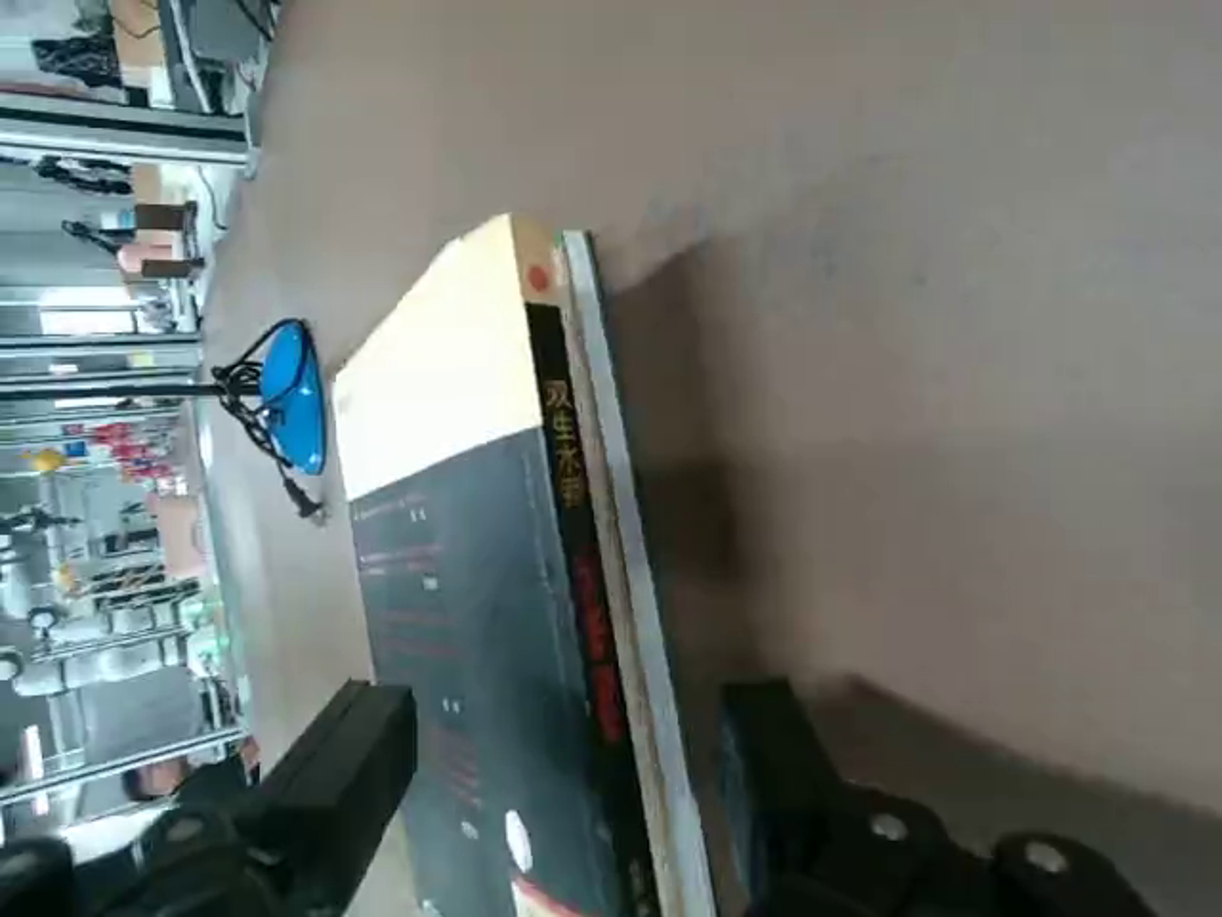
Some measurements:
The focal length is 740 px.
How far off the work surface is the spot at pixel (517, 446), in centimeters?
5.4 centimeters
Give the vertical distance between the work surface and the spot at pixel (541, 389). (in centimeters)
5.1 centimeters
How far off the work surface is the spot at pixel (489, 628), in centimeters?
5.6 centimeters
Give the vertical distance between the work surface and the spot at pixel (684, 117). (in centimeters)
0.0 centimeters
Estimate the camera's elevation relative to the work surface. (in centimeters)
12.6 centimeters
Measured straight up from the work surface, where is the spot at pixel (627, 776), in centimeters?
4.5 centimeters
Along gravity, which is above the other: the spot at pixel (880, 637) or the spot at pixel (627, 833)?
the spot at pixel (627, 833)
